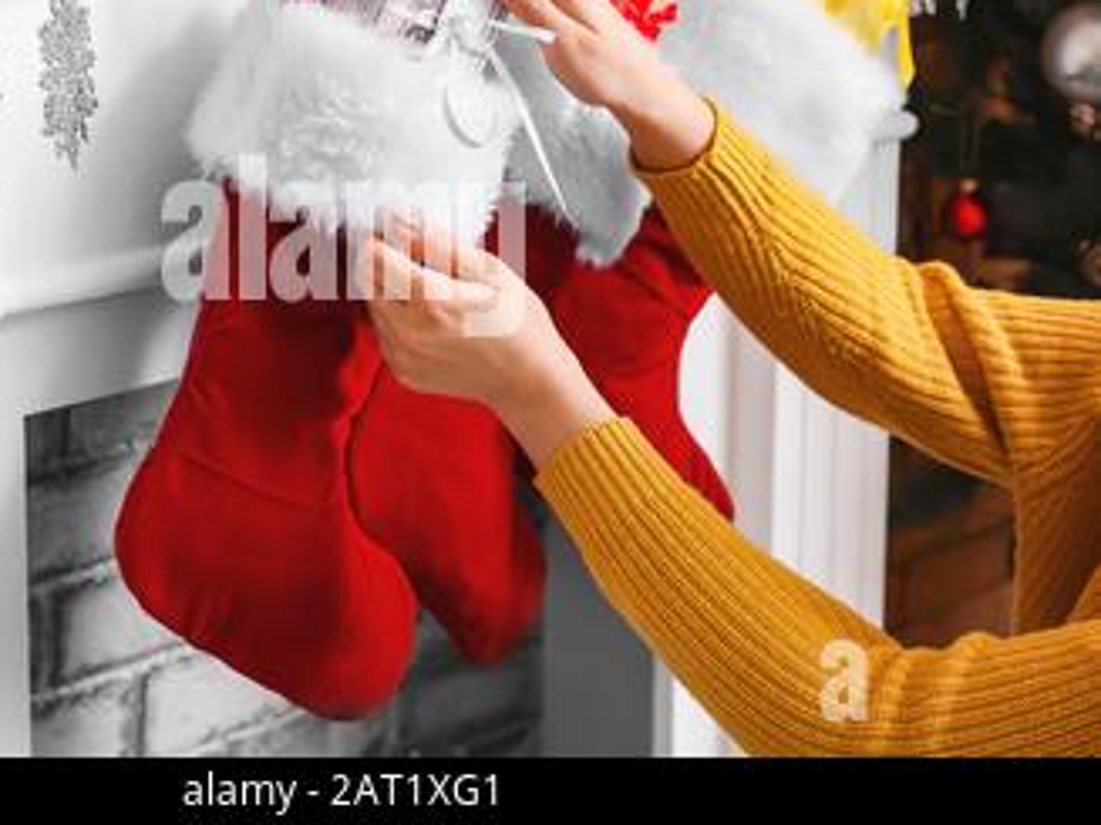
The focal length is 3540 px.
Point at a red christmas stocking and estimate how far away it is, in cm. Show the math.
Position in the image: (301, 358)
Edges: (260, 681), (341, 15)
Size in the image = √((341 - 260)² + (681 - 15)²) = 671 px
Real size ≈ 40.3 cm
Depth = focal length · real size / size in the image = 3540 · 40.3 / 671 = 212.6 cm
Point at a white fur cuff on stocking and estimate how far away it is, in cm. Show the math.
Position in the image: (351, 122)
Edges: (210, 82), (503, 163)
Size in the image = √((503 - 210)² + (163 - 82)²) = 304 px
Real size ≈ 17.4 cm
Depth = focal length · real size / size in the image = 3540 · 17.4 / 304 = 202.6 cm
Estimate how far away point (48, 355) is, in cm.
213.0
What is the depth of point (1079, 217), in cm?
276.3
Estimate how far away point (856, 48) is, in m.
2.27
